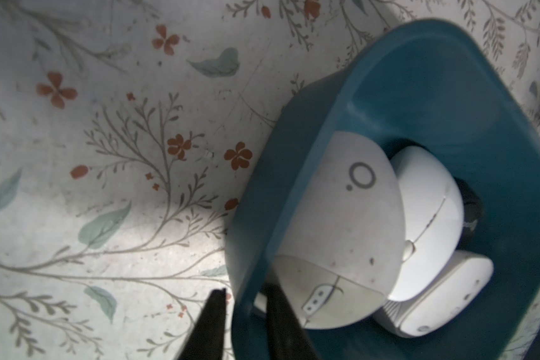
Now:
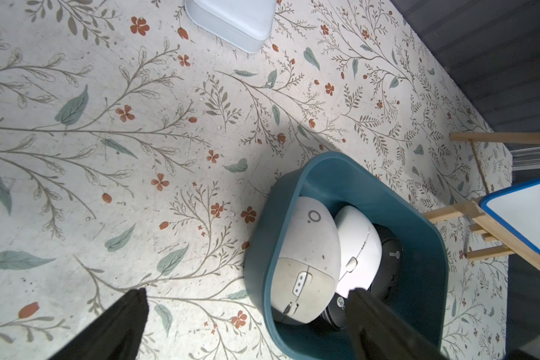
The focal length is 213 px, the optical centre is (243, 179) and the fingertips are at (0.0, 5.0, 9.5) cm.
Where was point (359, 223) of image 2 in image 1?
[431, 180]
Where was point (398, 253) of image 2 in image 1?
[476, 223]
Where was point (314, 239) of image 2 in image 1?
[358, 226]
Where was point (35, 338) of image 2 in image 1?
out of view
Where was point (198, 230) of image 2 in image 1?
[146, 181]
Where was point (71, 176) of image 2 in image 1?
out of view
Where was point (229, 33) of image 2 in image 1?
out of view
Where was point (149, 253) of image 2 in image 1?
[60, 217]
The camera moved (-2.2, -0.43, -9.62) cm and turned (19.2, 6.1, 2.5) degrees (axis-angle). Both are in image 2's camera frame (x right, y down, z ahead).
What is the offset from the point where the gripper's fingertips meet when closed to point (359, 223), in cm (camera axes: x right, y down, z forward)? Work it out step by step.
Same point in image 1: (431, 180)
Lens distortion: small
Corrected for the turn = (431, 180) rotated by (-19.2, -6.1, -2.5) degrees = (403, 243)
Shift in x = 403 - 359 = 44 px
Pixels from centre = 403 - 243 = 160 px
Depth = (focal length * move right - pixels from centre * move ahead) / shift = (213 * (-2.2) - 160 * (-9.62)) / 44 = (-468.6 - (-1539.2)) / 44 = 1070.6 / 44 = 24.3 cm
Right of the camera ~ 13.3 cm
Down from the camera ~ 4.7 cm
From the fingertips = (right, down, depth) - fingertips = (13.3, 4.7, 24.3) - (0.0, 5.0, 9.5) = (13.3, -0.3, 14.8) cm
Would the fingertips close on that exact spot? no
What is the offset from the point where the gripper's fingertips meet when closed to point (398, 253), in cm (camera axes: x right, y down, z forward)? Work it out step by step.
Same point in image 1: (476, 223)
Lens distortion: small
Corrected for the turn = (476, 223) rotated by (-19.2, -6.1, -2.5) degrees = (458, 286)
Shift in x = 458 - 398 = 60 px
Pixels from centre = 458 - 243 = 215 px
Depth = (focal length * move right - pixels from centre * move ahead) / shift = (213 * (-2.2) - 215 * (-9.62)) / 60 = (-468.6 - (-2068.3)) / 60 = 1599.7 / 60 = 26.7 cm
Right of the camera ~ 19.5 cm
Down from the camera ~ 8.8 cm
From the fingertips = (right, down, depth) - fingertips = (19.5, 8.8, 26.7) - (0.0, 5.0, 9.5) = (19.5, 3.8, 17.2) cm
Would the fingertips close on that exact spot? no
